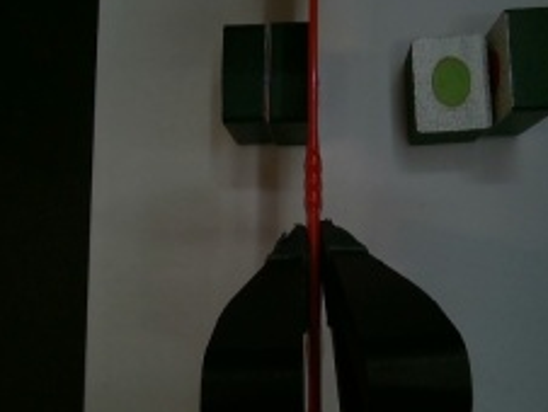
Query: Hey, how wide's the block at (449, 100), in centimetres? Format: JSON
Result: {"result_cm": 3.9}
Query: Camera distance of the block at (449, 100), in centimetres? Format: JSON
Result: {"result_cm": 18.8}
